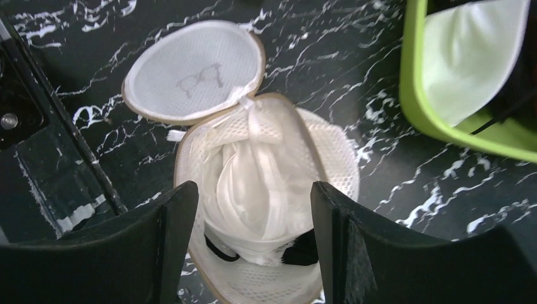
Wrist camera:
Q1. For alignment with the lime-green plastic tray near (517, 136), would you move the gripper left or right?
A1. Right.

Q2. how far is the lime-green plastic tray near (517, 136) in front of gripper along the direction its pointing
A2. About 145 millimetres.

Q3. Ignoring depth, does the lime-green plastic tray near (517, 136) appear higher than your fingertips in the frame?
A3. Yes.

